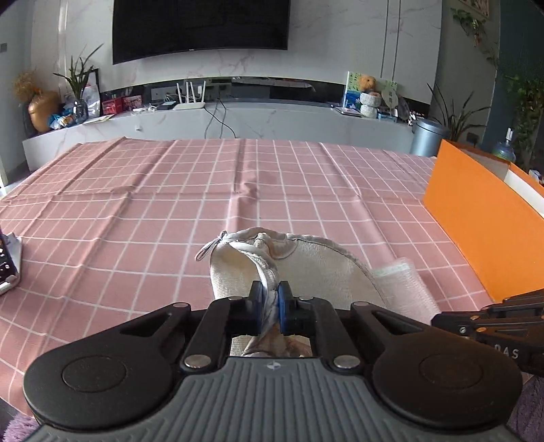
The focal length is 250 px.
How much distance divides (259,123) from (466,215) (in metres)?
1.38

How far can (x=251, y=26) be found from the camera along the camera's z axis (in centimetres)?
119.9

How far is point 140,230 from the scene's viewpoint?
27.9 cm

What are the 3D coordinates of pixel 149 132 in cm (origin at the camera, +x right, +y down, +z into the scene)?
(-81.2, -61.8, 142.6)

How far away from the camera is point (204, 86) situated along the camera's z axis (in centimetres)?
146.6

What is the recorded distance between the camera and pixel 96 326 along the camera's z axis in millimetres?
169

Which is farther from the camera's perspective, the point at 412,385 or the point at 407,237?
the point at 407,237

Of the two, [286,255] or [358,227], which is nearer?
[286,255]

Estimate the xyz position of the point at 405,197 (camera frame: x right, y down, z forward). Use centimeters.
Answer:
(22.4, -5.2, 39.0)

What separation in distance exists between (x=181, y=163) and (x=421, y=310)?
44.1 cm

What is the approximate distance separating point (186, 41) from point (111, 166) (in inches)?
52.90

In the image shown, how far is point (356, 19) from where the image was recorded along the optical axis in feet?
4.02

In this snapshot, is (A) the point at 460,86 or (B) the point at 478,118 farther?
(B) the point at 478,118

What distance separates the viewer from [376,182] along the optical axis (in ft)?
1.39

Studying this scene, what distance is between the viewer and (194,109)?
4.497 ft

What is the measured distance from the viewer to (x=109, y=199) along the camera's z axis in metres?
0.33

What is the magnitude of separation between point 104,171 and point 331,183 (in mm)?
436
